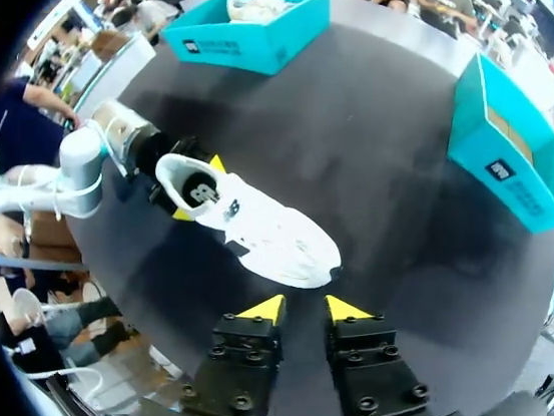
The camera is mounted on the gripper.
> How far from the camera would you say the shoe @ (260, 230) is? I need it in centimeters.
The shoe @ (260, 230) sits 25.6 centimetres from the camera.
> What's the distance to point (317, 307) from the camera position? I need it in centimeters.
Along the camera's viewing axis, point (317, 307) is 30.0 centimetres out.
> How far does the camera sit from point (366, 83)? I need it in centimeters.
Point (366, 83) has a depth from the camera of 37.6 centimetres.
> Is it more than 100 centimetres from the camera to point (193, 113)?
no
